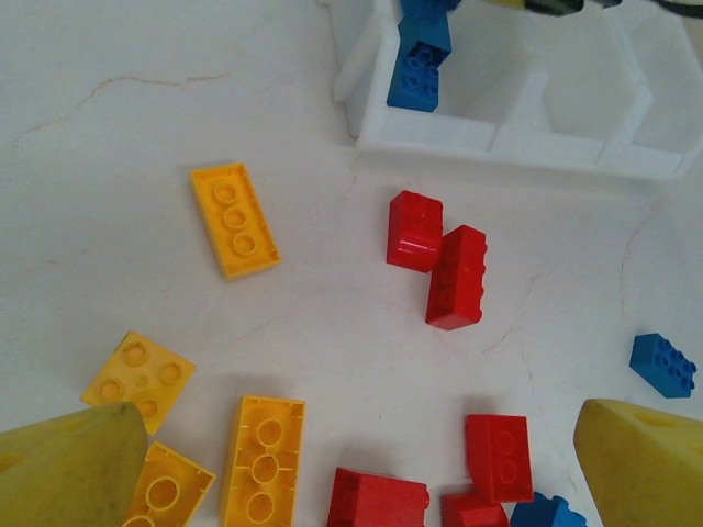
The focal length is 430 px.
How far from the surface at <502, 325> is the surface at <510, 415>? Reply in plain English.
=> Best guess: 70 millimeters.
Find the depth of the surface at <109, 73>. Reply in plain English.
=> Maybe 248 millimeters.
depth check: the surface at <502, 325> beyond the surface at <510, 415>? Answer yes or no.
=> Yes.
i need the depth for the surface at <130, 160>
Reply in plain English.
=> I'd estimate 238 millimeters.
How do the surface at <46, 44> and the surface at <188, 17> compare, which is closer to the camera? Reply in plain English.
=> The surface at <46, 44>, I think.
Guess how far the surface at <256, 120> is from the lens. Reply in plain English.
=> Around 280 millimeters.
